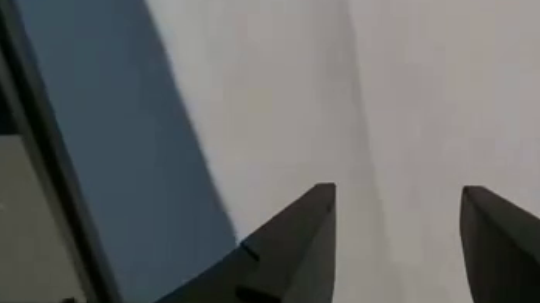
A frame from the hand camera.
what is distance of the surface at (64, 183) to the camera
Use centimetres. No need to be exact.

about 21 centimetres

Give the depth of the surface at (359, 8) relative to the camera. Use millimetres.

about 157 millimetres

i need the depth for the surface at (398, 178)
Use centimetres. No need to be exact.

about 17 centimetres

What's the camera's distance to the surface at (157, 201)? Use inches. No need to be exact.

about 8 inches

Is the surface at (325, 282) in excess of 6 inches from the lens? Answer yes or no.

no

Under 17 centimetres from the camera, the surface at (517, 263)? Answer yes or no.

yes

